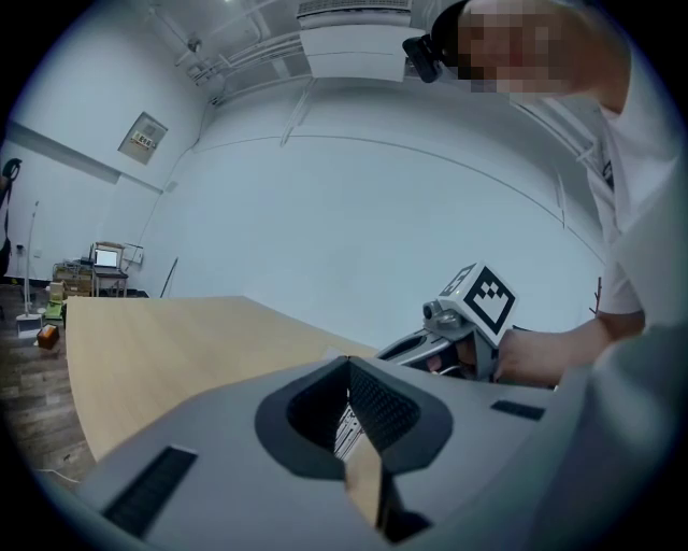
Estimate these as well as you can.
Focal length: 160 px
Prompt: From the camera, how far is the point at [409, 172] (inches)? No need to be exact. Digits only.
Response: 38

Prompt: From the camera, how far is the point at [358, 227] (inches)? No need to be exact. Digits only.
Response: 39

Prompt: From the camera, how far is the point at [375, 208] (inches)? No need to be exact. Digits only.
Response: 38

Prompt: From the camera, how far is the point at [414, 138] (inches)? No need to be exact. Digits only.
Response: 38

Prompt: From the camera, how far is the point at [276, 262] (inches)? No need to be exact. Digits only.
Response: 42

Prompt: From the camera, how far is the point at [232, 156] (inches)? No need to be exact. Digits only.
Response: 48

